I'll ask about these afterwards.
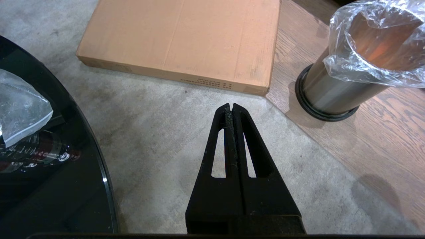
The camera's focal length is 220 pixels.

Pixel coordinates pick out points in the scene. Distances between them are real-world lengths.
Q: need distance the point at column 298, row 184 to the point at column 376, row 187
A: 25.1 centimetres
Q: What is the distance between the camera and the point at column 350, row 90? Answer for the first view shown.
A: 59.1 centimetres
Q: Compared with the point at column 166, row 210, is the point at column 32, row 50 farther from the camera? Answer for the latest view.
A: yes
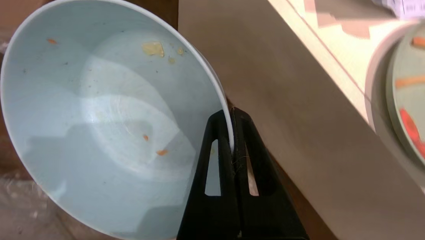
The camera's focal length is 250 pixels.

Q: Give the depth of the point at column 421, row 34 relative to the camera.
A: 27.8 centimetres
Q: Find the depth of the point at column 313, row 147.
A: 38.3 centimetres
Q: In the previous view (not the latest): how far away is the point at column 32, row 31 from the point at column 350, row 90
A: 124.4 centimetres
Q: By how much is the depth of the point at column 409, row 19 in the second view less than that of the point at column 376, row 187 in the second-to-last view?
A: 40.1 centimetres
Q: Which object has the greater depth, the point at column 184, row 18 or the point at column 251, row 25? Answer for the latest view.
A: the point at column 184, row 18
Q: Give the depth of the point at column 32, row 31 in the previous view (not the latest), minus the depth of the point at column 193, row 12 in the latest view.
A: 49.7 centimetres
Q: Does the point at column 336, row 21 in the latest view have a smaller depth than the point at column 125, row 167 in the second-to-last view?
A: yes
